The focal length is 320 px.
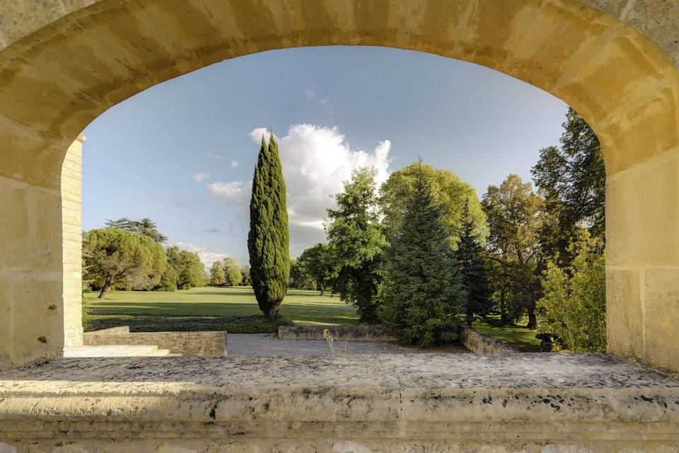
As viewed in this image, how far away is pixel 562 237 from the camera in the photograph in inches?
494

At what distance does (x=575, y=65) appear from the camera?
1340mm

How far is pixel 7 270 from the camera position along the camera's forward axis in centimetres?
136

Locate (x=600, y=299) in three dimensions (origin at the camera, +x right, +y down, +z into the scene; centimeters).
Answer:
(498, 140, 616)

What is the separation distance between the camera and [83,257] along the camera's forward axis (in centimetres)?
2583

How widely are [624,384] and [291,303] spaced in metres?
29.7

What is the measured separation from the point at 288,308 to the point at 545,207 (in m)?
18.6

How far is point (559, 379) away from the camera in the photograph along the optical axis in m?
1.24

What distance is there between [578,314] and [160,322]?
1537cm

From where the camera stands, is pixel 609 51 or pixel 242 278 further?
pixel 242 278

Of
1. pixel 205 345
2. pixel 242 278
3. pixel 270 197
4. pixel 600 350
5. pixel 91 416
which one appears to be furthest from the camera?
pixel 242 278

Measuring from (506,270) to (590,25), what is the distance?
1772cm

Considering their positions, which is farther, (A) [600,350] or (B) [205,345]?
(B) [205,345]

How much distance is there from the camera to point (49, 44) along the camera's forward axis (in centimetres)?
122

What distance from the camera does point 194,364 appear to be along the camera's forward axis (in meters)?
1.50

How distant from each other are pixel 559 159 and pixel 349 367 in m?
15.1

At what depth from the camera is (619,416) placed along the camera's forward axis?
1082 millimetres

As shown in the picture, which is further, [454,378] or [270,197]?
[270,197]

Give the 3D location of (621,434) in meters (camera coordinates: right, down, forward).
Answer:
(0.96, 0.71, 1.10)

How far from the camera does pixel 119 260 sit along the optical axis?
29.8 metres

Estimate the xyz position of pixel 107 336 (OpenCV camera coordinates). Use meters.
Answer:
(-6.86, 3.25, 9.52)

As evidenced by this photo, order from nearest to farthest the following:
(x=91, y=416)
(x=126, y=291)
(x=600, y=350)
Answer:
(x=91, y=416)
(x=600, y=350)
(x=126, y=291)

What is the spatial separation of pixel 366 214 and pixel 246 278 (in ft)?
195
